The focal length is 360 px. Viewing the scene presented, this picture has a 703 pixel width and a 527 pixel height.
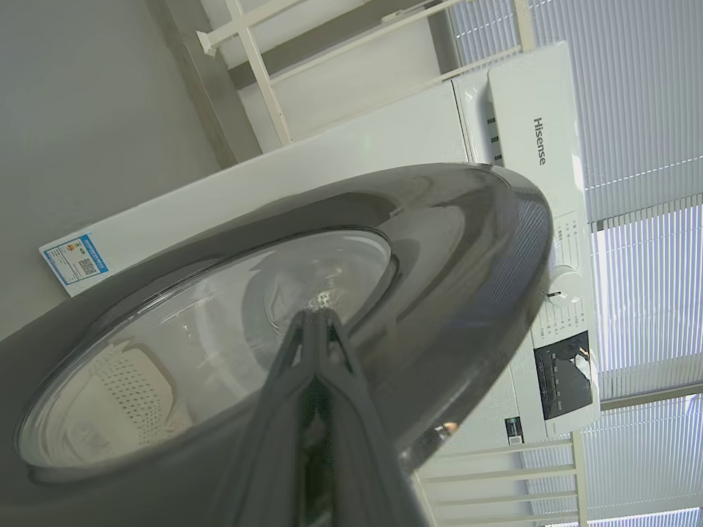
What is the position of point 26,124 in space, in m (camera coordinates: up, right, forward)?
(0.248, -0.575, 0.560)

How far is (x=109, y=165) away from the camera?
2.310 feet

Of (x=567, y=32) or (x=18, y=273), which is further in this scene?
(x=567, y=32)

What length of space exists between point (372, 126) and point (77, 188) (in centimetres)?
58.9

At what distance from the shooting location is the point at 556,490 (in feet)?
4.798

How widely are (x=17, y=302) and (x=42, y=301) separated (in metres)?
0.036

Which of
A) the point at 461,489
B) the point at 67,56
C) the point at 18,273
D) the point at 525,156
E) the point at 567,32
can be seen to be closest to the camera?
the point at 525,156

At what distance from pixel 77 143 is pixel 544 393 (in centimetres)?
93.1

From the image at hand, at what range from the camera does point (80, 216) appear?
24.43 inches

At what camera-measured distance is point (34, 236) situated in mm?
535

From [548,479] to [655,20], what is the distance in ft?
5.191

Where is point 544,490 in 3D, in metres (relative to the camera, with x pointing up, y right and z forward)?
(-0.926, 0.782, 1.490)

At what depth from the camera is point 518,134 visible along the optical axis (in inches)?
15.48

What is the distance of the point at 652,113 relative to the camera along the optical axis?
102.7cm

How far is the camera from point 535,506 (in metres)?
1.527

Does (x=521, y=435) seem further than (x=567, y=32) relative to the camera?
No

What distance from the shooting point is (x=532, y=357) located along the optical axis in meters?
0.511

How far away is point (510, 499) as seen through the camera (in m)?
1.539

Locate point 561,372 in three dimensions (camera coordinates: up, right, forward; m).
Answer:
(-0.154, 0.295, 0.522)

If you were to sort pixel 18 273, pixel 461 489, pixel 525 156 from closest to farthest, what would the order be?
pixel 525 156, pixel 18 273, pixel 461 489

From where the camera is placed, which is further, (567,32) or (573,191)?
(567,32)

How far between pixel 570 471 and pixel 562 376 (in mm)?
1162

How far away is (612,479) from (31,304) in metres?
2.126
